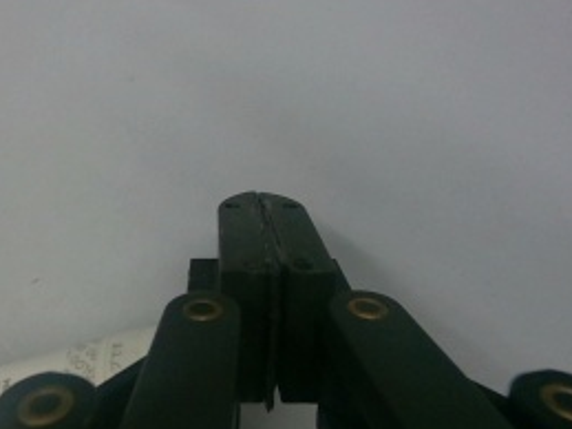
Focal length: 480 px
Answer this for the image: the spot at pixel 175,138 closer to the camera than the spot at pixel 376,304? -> no
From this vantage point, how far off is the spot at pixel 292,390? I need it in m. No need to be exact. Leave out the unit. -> 0.08
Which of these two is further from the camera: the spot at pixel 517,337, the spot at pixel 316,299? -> spot at pixel 517,337
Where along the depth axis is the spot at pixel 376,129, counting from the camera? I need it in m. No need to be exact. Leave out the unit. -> 0.14
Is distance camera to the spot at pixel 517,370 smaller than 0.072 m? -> no
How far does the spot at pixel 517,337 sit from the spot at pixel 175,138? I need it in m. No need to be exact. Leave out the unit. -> 0.10
